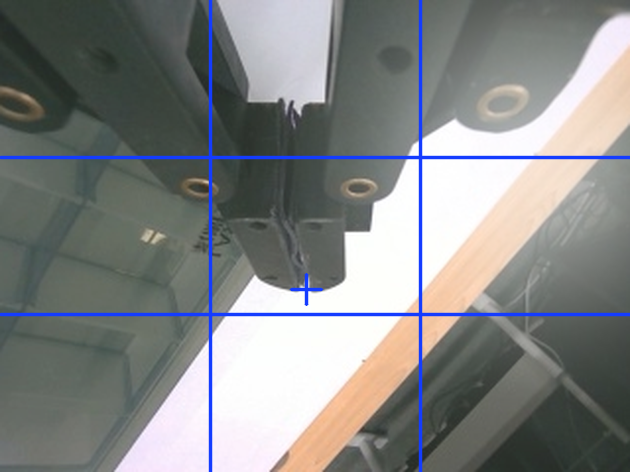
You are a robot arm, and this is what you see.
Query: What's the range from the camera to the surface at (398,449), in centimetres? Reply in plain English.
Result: 202.3 cm from the camera.
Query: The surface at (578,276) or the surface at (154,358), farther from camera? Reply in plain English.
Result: The surface at (578,276) sits farther back.
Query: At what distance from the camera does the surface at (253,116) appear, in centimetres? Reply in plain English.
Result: Roughly 8.8 cm from the viewpoint.
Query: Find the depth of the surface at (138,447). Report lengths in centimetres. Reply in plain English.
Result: I'd say 28.7 cm.
